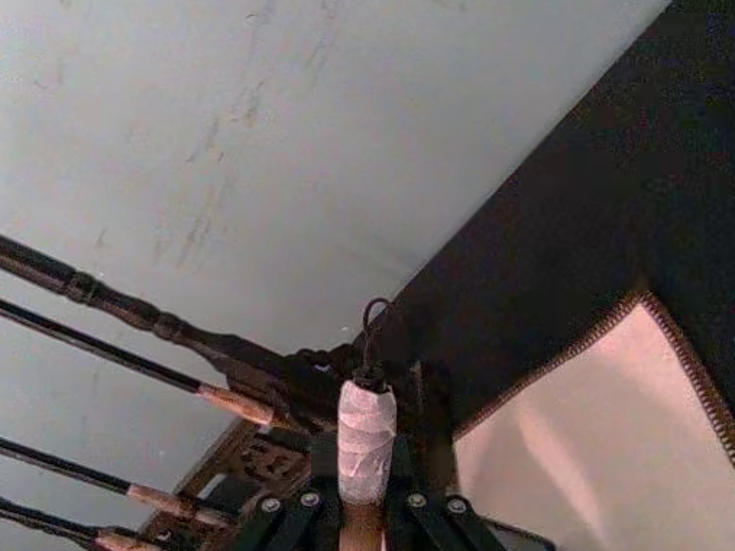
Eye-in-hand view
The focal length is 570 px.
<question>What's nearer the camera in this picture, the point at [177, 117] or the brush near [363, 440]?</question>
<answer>brush near [363, 440]</answer>
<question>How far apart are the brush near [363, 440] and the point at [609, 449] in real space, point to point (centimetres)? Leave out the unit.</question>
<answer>13.3</answer>
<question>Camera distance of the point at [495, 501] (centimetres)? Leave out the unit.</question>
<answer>26.4</answer>
